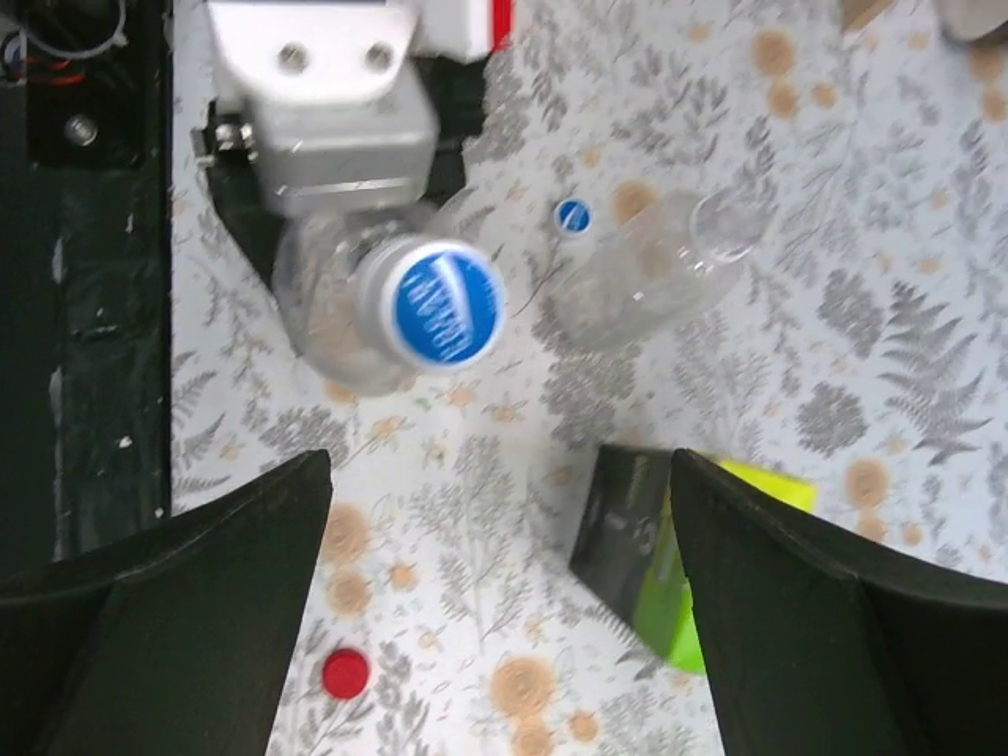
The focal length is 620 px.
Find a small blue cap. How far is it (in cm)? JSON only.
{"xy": [449, 298], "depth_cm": 13.4}
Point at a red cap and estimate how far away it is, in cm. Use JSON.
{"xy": [344, 670], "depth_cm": 41.5}
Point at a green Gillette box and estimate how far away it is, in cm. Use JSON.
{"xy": [624, 558], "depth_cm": 35.6}
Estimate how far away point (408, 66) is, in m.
0.152
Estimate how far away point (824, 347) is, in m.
0.496
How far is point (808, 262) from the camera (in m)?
0.498
